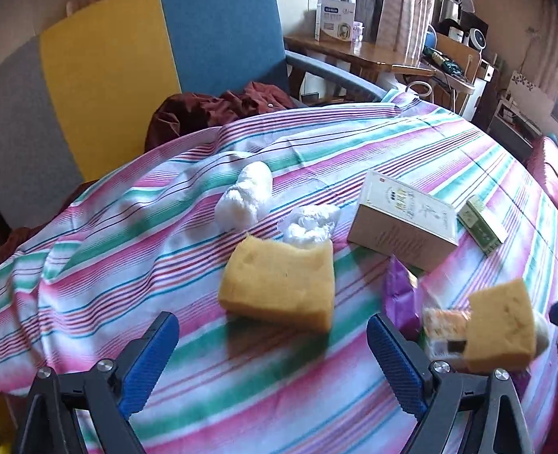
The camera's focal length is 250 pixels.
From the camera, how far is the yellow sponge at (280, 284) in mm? 149 mm.
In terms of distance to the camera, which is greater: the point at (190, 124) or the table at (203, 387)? The point at (190, 124).
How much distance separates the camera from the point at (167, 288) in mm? 182 mm.
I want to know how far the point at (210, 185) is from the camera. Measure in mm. 233 mm.
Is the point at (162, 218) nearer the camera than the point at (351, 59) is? Yes.
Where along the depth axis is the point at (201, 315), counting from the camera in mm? 174 mm.
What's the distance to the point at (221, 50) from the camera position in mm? 586 mm.
